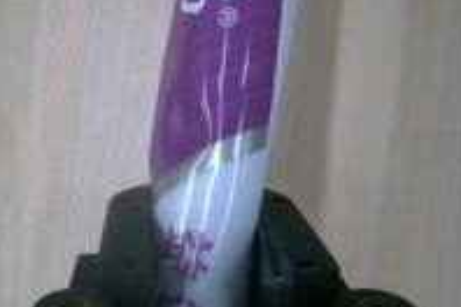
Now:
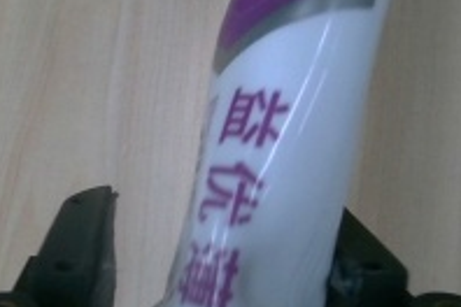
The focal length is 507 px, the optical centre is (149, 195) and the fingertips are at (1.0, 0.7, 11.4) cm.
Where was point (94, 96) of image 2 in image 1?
[20, 32]
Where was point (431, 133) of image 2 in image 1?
[364, 93]
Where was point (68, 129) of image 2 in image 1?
out of view
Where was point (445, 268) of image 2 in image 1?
[366, 227]
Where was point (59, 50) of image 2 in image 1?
out of view
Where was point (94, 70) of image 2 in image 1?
[21, 3]
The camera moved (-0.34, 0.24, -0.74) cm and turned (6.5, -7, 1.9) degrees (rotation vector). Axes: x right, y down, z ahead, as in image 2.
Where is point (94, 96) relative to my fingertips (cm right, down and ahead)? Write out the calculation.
Match in image 1: (20, 32)
Lens distortion: small
Corrected for the turn = (20, 32) rotated by (-6.5, 7, -1.9) degrees = (83, 100)
Shift in x = 83 − 94 = -11 px
Pixels from centre = 83 − 149 = -66 px
Depth = (focal length × move right − pixels from centre × move ahead) / shift = (507 × (-0.34) − (-66) × (-0.74)) / (-11) = (-172.38 − 48.84) / (-11) = -221.22 / (-11) = 20.1 cm
Right of the camera = (x − centre x) × depth / focal length = (94 − 149) × 20.1 / 507 = -2.2 cm
Down from the camera = (y − centre y) × depth / focal length = (96 − 195) × 20.1 / 507 = -3.9 cm
From the fingertips = (right, down, depth) − fingertips = (-2.2, -3.9, 20.1) − (1.0, 0.7, 11.4) = (-3.2, -4.6, 8.7) cm
Is that point where the fingertips would close? no
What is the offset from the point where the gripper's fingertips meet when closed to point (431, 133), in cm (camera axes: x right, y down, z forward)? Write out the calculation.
Match in image 1: (364, 93)
Lens distortion: small
Corrected for the turn = (364, 93) rotated by (-6.5, 7, -1.9) degrees = (434, 139)
Shift in y = 139 − 133 = 6 px, too small to triangulate
Depth ≈ 16.2 cm
Right of the camera = (x − centre x) × depth / focal length = (431 − 149) × 16.2 / 507 = 9.0 cm
Down from the camera = (y − centre y) × depth / focal length = (133 − 195) × 16.2 / 507 = -2.0 cm
From the fingertips = (right, down, depth) − fingertips = (9.0, -2.0, 16.2) − (1.0, 0.7, 11.4) = (8.0, -2.7, 4.8) cm
Is that point where the fingertips would close? no
